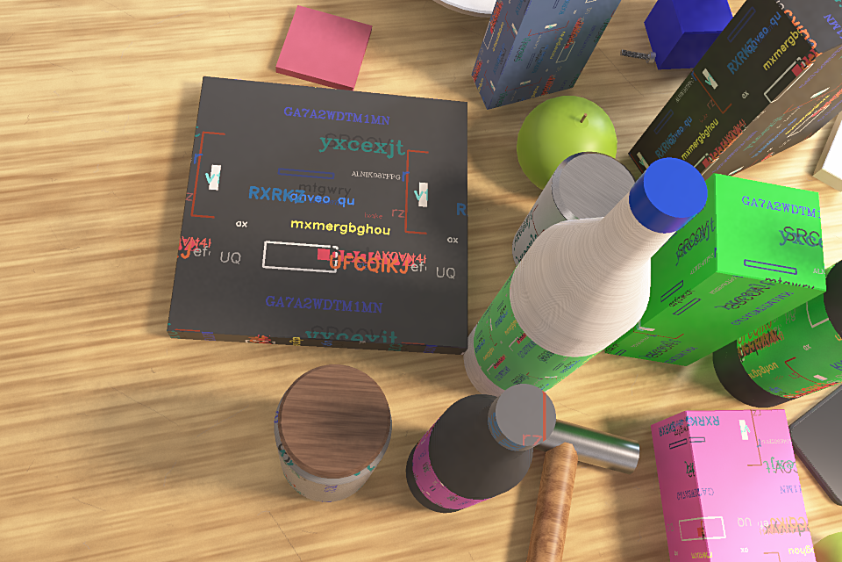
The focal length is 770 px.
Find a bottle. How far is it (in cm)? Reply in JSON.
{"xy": [479, 448], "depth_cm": 41.1}
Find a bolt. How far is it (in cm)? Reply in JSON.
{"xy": [639, 55], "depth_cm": 74.2}
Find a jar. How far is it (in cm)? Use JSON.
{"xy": [331, 431], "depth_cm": 43.9}
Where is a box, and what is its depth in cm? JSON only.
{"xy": [729, 270], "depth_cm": 46.5}
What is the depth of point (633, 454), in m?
0.58
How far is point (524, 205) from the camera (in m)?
0.68
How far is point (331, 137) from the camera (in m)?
0.65
